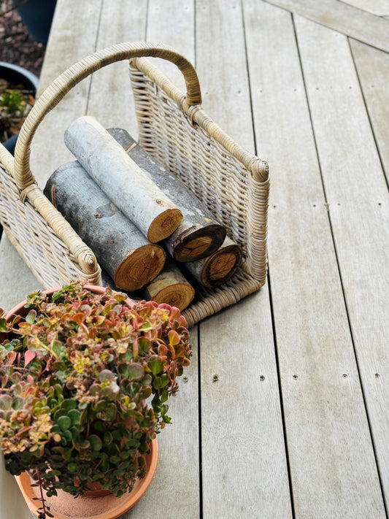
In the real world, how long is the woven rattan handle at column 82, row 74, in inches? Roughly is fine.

~12 in.

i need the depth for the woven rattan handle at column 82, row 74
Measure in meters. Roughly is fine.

~1.43 m.

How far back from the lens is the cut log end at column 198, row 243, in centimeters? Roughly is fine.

~157 cm.

